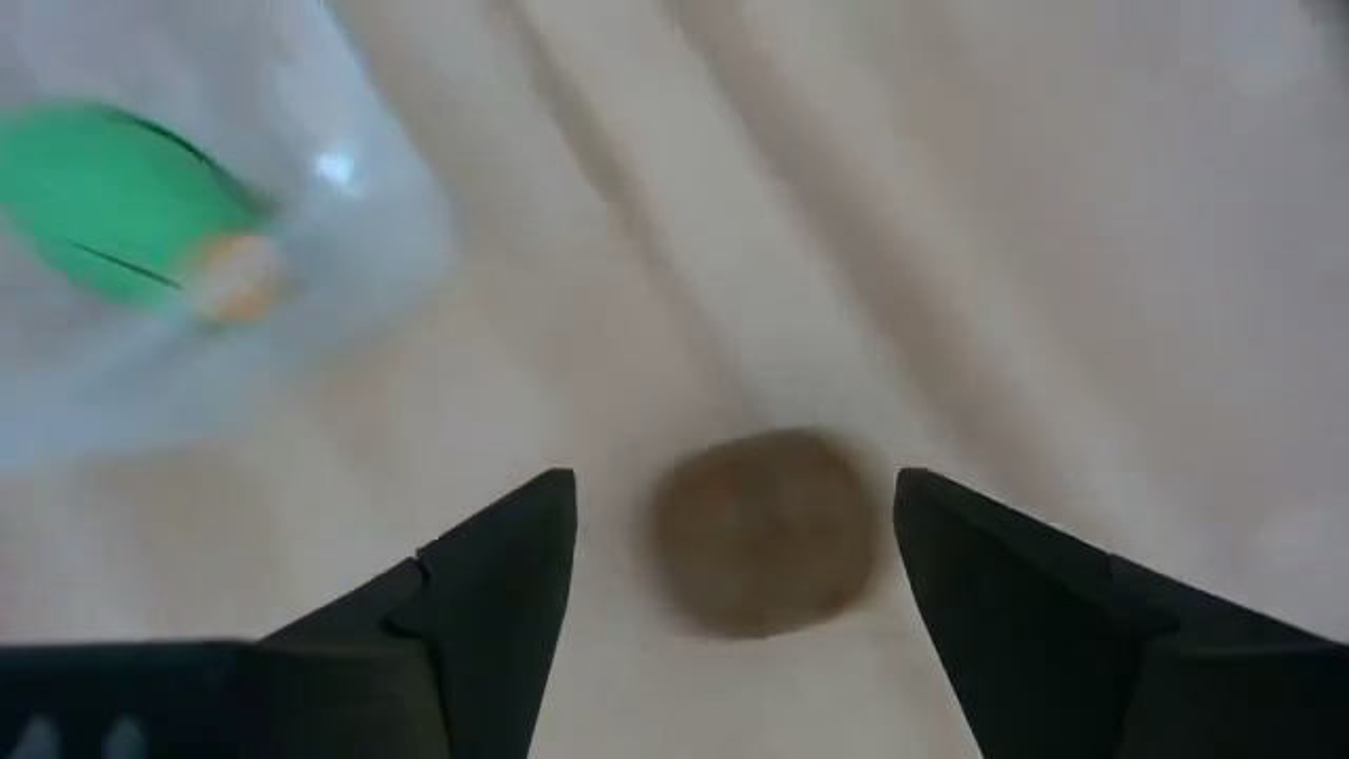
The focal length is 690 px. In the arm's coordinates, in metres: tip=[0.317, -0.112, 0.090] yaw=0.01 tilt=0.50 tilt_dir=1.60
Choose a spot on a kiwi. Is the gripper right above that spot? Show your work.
Kiwi: pixel (768, 530)
Where the gripper would land: (717, 499)
Offset right in the image ≈ 0.011 m
Offset up in the image ≈ -0.007 m
Image right, in the arm's axes = (cos(yaw), sin(yaw)) = (cos(0.01), sin(0.01)) = (1.000, 0.010)
Image up, in the arm's axes = (-sin(yaw), cos(yaw)) = (-0.010, 1.000)
Move = offset right × image right + offset up × image up = 0.011 × (1.000, 0.010) + (-0.007) × (-0.010, 1.000) = (0.011, -0.007) m
New position = tip + move = (0.317, -0.112) + (0.011, -0.007) = (0.328, -0.119) m
Length of the move = √(0.011² + (-0.007)²) = 0.013 m
Lined up (within 0.02 m)? 0.013 < 0.02, so yes
